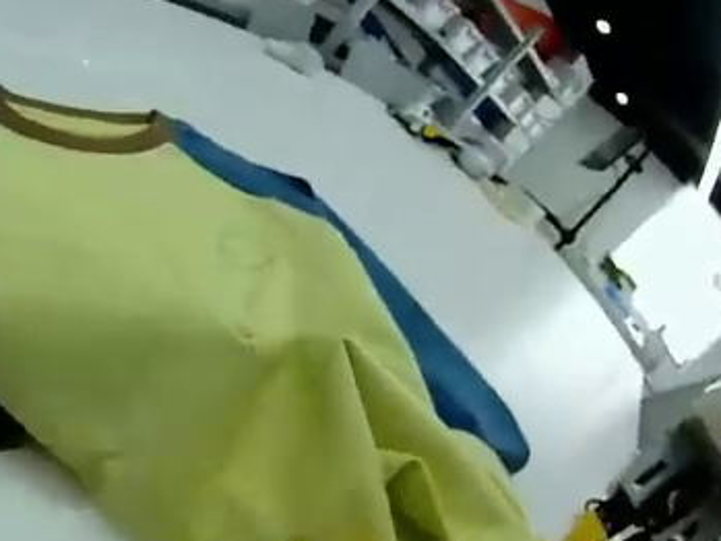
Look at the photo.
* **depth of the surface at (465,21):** 271.8 cm.
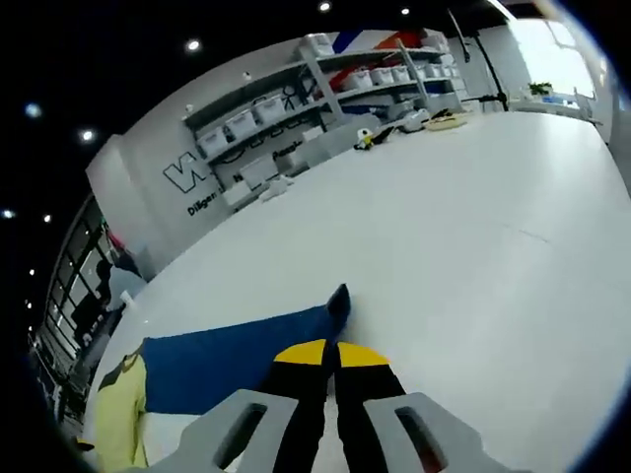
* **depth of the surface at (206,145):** 163.3 cm.
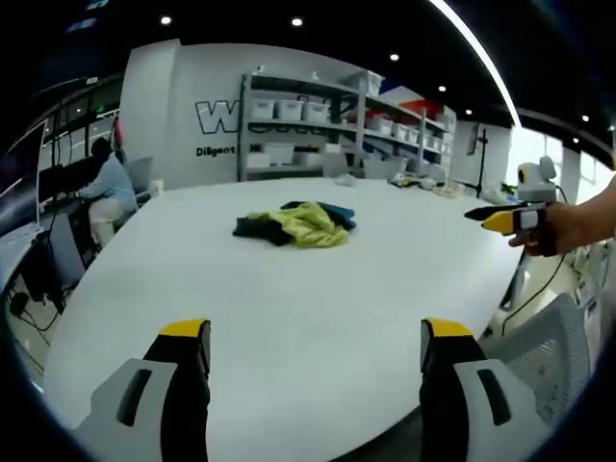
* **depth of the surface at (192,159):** 220.3 cm.
